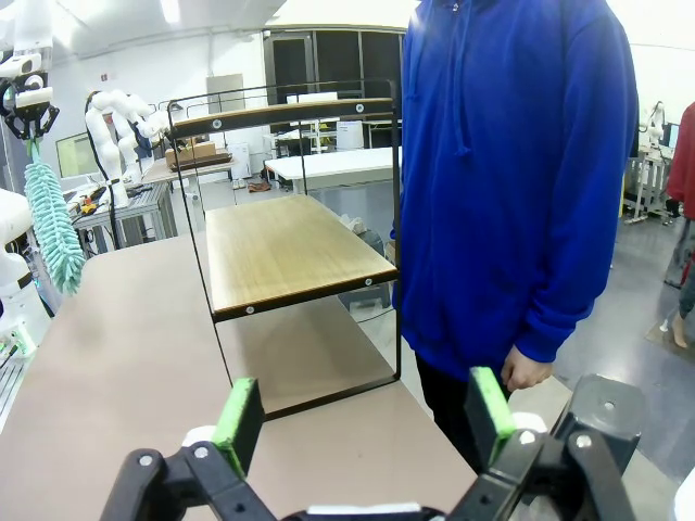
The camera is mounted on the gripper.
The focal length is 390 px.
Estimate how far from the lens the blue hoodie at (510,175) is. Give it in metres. 0.421 metres from the camera.
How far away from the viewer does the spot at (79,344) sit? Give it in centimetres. 59.4 centimetres, roughly.
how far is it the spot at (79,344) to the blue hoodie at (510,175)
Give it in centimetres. Straight line: 75.2 centimetres.
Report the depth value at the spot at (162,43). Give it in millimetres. I'd say 4852 millimetres.
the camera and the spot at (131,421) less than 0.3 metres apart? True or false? False.
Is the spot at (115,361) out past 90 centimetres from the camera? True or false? False.
